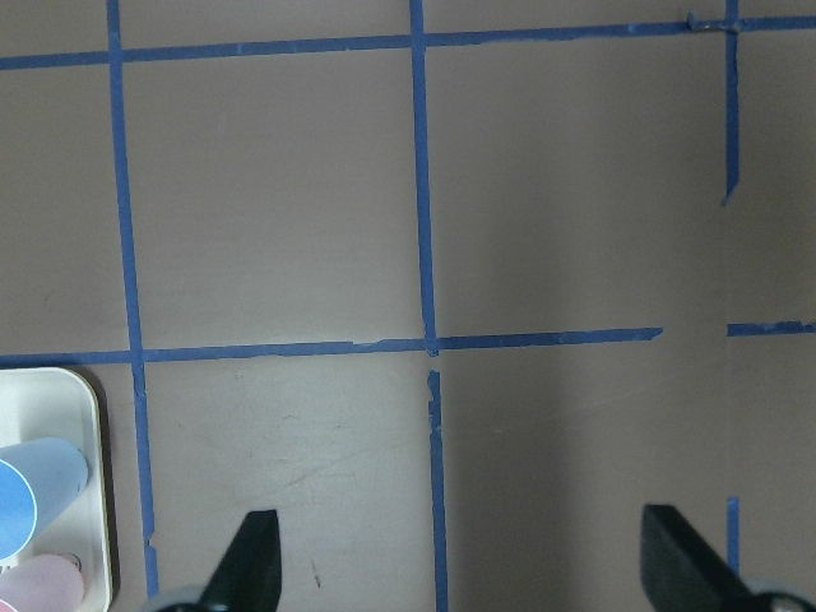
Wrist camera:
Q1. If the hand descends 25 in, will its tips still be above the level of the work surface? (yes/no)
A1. No.

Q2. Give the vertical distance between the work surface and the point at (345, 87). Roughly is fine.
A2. Approx. 0 in.

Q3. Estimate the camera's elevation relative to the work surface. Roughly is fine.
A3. Approx. 19 in.

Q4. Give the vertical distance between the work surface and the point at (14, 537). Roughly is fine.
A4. Approx. 3 in.

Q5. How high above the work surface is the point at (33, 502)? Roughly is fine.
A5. Approx. 3 in.

